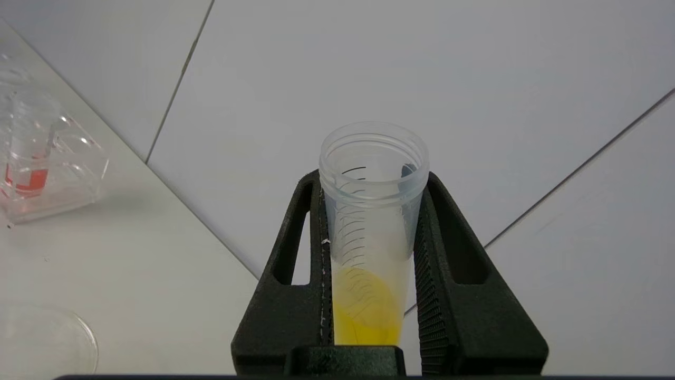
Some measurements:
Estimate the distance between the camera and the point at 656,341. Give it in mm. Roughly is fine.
307 millimetres.
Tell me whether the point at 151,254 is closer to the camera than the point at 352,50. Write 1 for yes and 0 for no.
0
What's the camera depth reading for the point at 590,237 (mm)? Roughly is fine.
304 millimetres.
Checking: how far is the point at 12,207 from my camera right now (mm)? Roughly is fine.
333 millimetres.
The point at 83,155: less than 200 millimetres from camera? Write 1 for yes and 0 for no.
0
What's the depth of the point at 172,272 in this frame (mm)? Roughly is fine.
392 millimetres.
